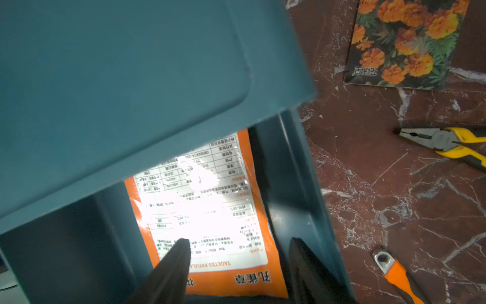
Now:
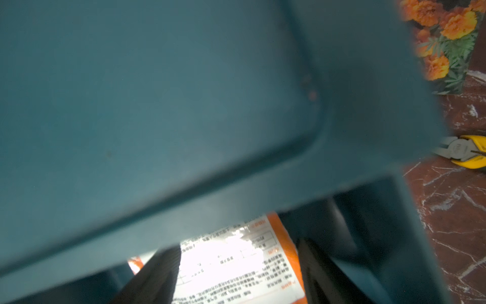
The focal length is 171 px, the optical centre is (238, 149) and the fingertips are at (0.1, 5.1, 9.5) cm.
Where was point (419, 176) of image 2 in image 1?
[406, 166]
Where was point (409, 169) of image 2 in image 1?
[397, 158]
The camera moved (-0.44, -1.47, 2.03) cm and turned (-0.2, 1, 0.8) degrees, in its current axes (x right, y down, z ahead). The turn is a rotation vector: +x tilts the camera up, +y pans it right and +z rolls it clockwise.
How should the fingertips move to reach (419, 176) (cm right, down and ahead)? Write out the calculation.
In image 1: (406, 166)
Lens distortion: small
Without the rotation = (406, 166) rotated by (0.2, -1, -0.8) degrees = (400, 163)
Shift in x = 400 - 419 = -19 px
Pixels from centre = 400 - 238 = 162 px
Depth = (focal length * move right - pixels from centre * move ahead) / shift = (171 * (-0.44) - 162 * 2.03) / (-19) = (-75.24 - 328.86) / (-19) = -404.1 / (-19) = 21.3 cm
Right of the camera ≈ 22.6 cm
Down from the camera ≈ 3.1 cm
From the fingertips = (right, down, depth) - fingertips = (22.6, 3.1, 21.3) - (0.1, 5.1, 9.5) = (22.5, -2.0, 11.8) cm
Would closing now pinch that exact spot? no
